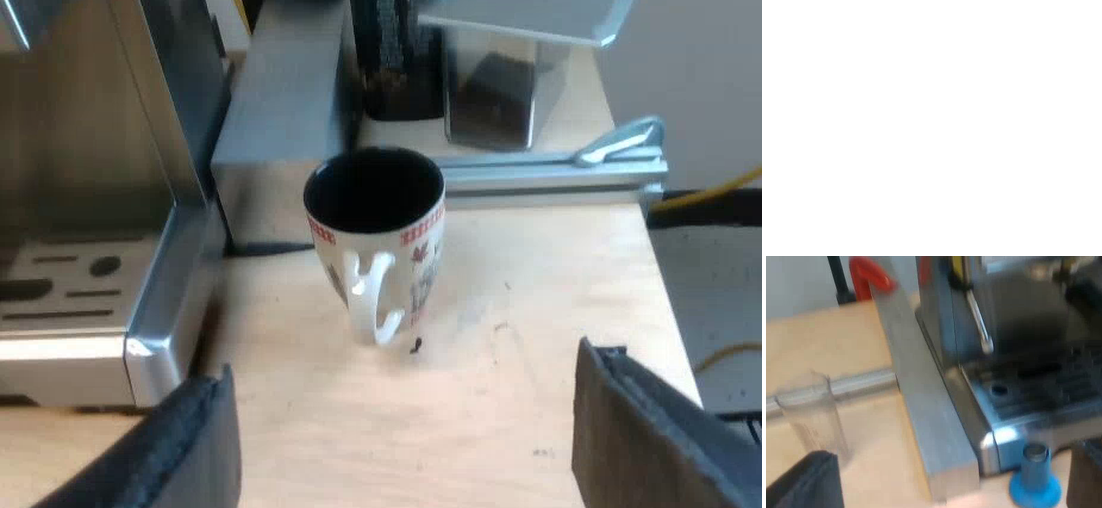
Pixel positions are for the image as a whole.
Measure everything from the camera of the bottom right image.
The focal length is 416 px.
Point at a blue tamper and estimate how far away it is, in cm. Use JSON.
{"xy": [1034, 478], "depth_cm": 38.1}
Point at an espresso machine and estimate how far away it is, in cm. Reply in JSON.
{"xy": [1018, 330], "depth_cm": 48.9}
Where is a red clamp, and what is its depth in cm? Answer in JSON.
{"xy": [871, 275], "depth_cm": 70.4}
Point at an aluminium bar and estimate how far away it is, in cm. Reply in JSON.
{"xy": [922, 406], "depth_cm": 46.0}
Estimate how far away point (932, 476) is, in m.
0.391
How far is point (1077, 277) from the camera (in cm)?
35.8
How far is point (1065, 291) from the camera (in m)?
0.358
